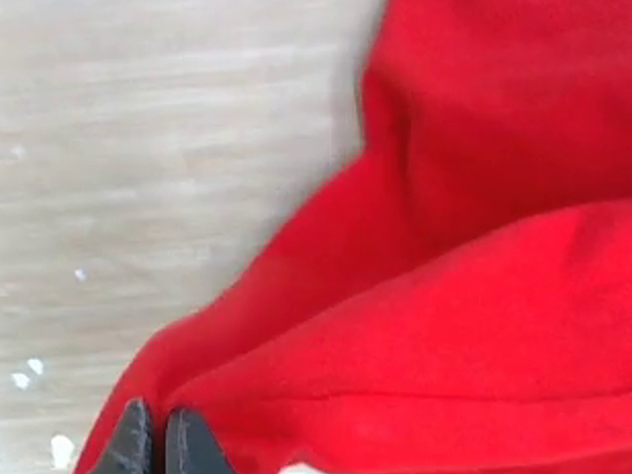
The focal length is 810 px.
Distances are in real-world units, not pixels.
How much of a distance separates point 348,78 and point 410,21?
0.041 metres

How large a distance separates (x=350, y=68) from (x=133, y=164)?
0.411 feet

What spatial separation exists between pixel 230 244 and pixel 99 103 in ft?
0.331

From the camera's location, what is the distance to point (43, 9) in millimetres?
421

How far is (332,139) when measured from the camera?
0.434 m

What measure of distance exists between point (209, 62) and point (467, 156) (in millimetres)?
140

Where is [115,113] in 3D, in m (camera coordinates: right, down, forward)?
(-0.105, -0.064, 0.417)

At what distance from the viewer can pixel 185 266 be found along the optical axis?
0.408 metres

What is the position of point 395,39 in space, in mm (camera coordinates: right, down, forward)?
(38, -99, 431)

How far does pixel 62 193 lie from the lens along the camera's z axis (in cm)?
40.4

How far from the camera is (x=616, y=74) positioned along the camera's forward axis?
42.8cm

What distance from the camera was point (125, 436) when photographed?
0.394ft

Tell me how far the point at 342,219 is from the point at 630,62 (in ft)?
0.527

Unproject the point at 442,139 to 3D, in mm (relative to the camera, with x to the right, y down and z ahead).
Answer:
(60, -46, 417)

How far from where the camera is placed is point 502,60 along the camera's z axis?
0.434 m

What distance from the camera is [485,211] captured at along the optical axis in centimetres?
41.7

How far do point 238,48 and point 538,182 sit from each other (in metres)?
0.167

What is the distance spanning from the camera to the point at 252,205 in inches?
16.55
